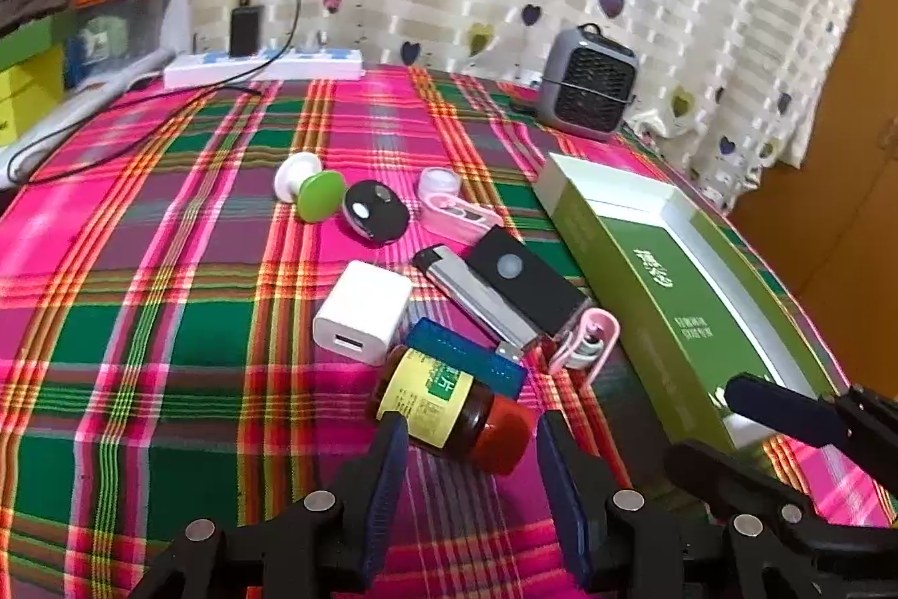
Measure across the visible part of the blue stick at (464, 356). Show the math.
Real size ≈ 5.2 cm
Edges: (410, 328), (522, 387)
Size in the image = √((522 − 410)² + (387 − 328)²) = 127 px
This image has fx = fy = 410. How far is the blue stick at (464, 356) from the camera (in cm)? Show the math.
Distance = focal length × real size / size in the image = 410 × 5.2 / 127 = 16.8 cm
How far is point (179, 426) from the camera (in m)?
0.125
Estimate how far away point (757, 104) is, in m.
0.722
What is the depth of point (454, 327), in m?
0.199
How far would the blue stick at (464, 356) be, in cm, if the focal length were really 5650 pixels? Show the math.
Distance = focal length × real size / size in the image = 5650 × 5.2 / 127 = 231.3 cm
